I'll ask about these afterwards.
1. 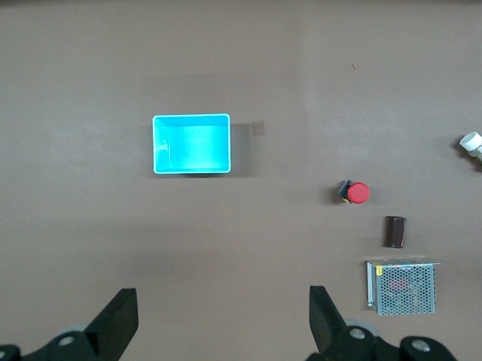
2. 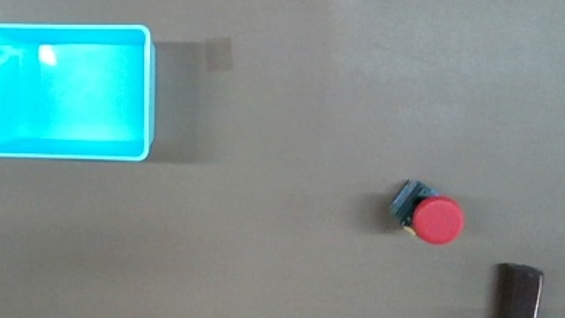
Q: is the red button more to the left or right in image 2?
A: Right
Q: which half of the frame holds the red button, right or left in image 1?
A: Right
